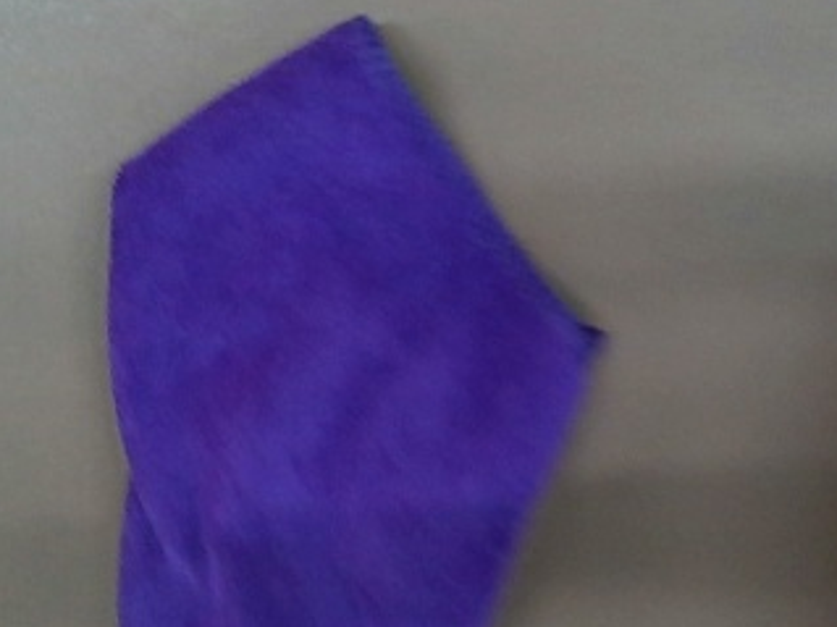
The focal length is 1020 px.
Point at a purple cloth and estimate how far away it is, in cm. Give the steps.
Position in the image: (347, 363)
Endpoints: (132, 469), (549, 469)
Size in the image = 549 - 132 = 417 px
True size ~ 10.5 cm
Distance from the camera = focal length * true size / size in the image = 1020 * 10.5 / 417 = 25.7 cm
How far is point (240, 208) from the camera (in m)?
0.246
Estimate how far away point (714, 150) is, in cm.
24.5
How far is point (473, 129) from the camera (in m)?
0.247
